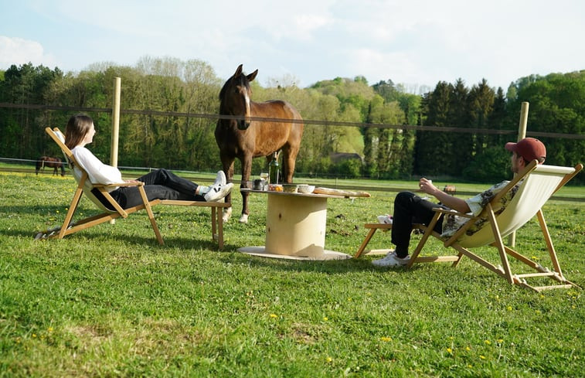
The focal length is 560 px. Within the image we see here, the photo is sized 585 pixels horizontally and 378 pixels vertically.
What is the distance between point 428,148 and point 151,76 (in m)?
22.6

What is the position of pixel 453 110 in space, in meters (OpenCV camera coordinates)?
(14.76, -7.17, 51.50)

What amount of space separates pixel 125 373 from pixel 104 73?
3254cm

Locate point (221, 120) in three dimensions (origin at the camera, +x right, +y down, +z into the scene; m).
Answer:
(-1.16, -1.12, 9.12)

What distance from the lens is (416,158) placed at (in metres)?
43.5

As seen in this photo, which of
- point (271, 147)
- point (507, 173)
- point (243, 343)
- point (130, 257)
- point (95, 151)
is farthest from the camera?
point (507, 173)

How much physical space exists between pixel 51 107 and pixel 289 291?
18.9ft

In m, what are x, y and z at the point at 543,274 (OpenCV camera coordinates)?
(2.33, 0.79, 5.20)

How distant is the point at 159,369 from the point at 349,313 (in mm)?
1526

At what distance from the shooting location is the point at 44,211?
8.20m

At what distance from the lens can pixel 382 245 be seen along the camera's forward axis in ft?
24.4

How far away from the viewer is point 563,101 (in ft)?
167

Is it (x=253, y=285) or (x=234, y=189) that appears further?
(x=234, y=189)

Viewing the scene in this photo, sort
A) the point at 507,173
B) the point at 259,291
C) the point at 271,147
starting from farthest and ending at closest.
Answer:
1. the point at 507,173
2. the point at 271,147
3. the point at 259,291

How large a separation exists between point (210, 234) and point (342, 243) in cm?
177

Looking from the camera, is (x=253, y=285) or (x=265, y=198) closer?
(x=253, y=285)

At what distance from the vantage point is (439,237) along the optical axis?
530 centimetres

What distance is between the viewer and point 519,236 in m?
8.89

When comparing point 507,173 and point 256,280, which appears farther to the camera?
point 507,173

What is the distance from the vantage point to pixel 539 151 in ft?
15.8

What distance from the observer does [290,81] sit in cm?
3922

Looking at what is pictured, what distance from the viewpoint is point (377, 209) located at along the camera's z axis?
1305cm

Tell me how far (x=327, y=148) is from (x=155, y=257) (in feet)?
101
